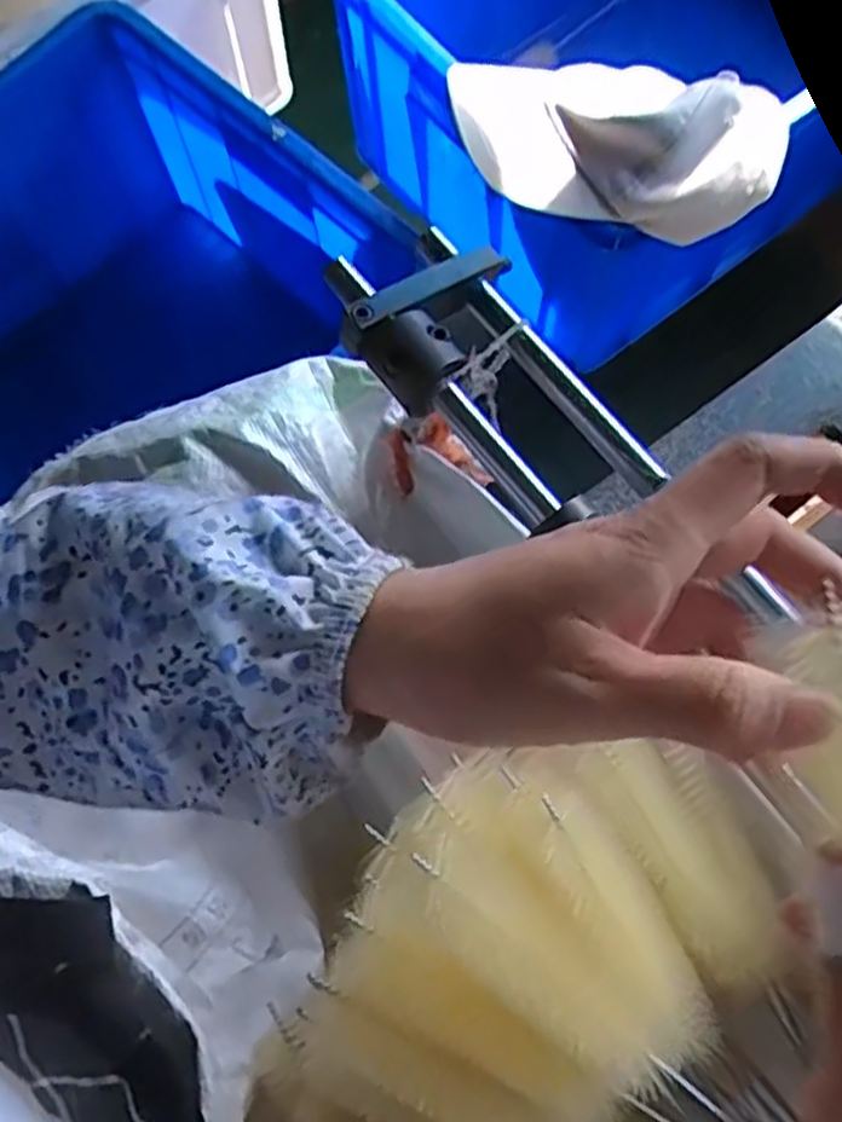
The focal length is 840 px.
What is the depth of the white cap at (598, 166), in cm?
67.5
